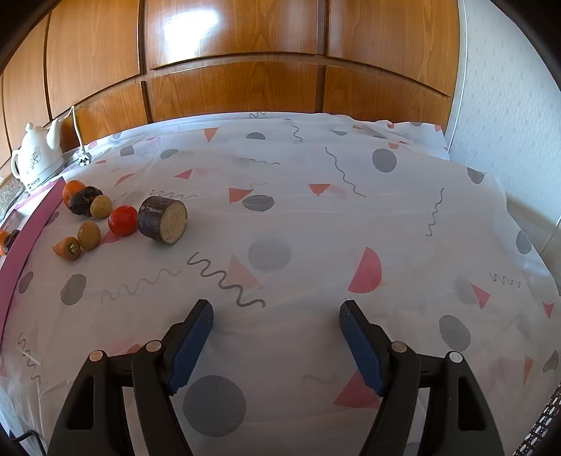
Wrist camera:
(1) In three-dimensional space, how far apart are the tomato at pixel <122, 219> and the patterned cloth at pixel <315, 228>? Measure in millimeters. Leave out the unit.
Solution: 168
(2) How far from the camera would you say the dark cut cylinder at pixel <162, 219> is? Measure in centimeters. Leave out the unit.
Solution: 13.7
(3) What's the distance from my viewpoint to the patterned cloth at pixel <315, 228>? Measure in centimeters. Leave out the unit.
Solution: 17.2
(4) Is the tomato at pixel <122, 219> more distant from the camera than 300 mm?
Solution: no
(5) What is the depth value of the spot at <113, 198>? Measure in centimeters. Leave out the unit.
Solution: 21.2
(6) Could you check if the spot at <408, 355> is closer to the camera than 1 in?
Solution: no
